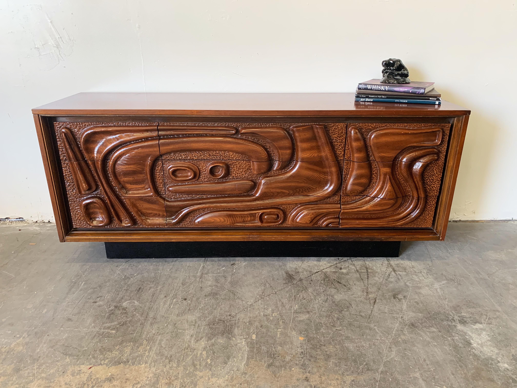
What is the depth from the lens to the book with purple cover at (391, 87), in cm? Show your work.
Edges: (358, 84), (433, 88)
True size across the view ≈ 37.2 cm
Size in the image = √((433 − 358)² + (88 − 84)²) = 75 px
Focal length ≈ 350 px
Depth = focal length × true size ÷ size in the image = 350 × 37.2 ÷ 75 = 173.6 cm
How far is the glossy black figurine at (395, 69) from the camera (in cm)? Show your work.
Edges: (380, 81), (410, 81)
True size across the view ≈ 15.6 cm
Size in the image = 410 − 380 = 30 px
Depth = focal length × true size ÷ size in the image = 350 × 15.6 ÷ 30 = 182.0 cm
